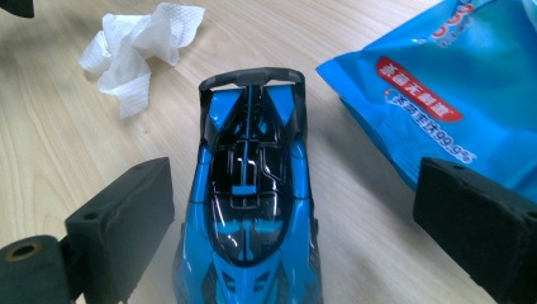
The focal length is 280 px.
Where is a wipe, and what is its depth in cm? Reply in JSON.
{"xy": [134, 38], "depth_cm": 20.7}
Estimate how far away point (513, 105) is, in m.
0.12
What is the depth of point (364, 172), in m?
0.17
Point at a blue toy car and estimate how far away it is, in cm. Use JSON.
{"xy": [247, 257], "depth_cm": 12.3}
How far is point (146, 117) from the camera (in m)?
0.21
